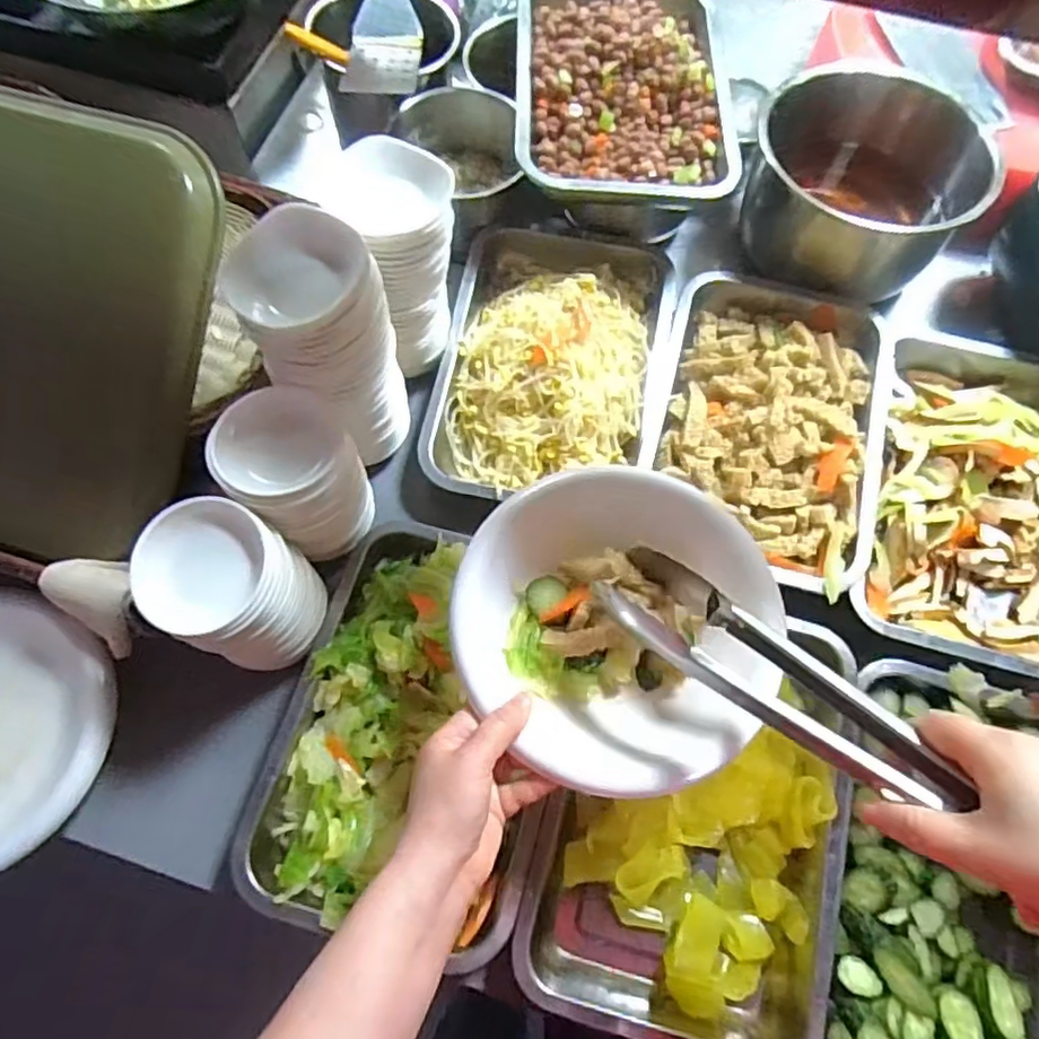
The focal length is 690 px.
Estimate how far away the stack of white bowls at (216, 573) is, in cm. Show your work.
Opposite edges: (137, 539), (320, 630)
Physical size: about 14.6 cm
Size in the image = sqrt((320 - 137)^2 + (630 - 539)^2) = 204 px
Distance = focal length * physical size / size in the image = 690 * 14.6 / 204 = 49.4 cm
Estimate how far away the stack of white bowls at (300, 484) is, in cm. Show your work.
Opposite edges: (223, 410), (372, 525)
Physical size: about 14.3 cm
Size in the image = sqrt((372 - 223)^2 + (525 - 410)^2) = 188 px
Distance = focal length * physical size / size in the image = 690 * 14.3 / 188 = 52.5 cm
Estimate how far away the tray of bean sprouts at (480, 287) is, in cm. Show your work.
Opposite edges: (550, 232), (494, 501)
Physical size: about 25.6 cm
Size in the image = sqrt((550 - 494)^2 + (501 - 232)^2) = 275 px
Distance = focal length * physical size / size in the image = 690 * 25.6 / 275 = 64.2 cm
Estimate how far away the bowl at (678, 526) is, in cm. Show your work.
Opposite edges: (448, 627), (786, 627)
Physical size: about 22.0 cm
Size in the image = 786 - 448 = 338 px
Distance = focal length * physical size / size in the image = 690 * 22.0 / 338 = 44.9 cm
